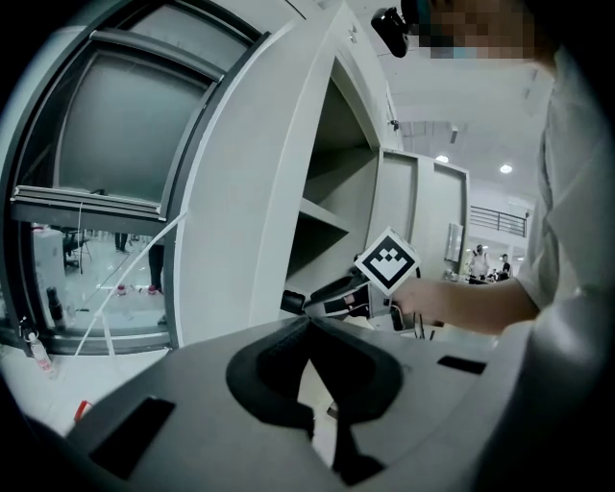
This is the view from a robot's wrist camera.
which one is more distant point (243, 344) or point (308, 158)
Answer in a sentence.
Of point (243, 344) and point (308, 158), the one sitting further away is point (308, 158).

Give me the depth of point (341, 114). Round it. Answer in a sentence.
The z-distance from the camera to point (341, 114) is 23 cm.

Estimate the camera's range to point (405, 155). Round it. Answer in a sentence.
Point (405, 155) appears at a camera distance of 28 cm.

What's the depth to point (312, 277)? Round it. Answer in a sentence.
Measured from the camera, point (312, 277) is 42 cm away.

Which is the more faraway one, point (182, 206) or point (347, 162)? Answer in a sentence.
Of point (182, 206) and point (347, 162), the one with the larger depth is point (182, 206).

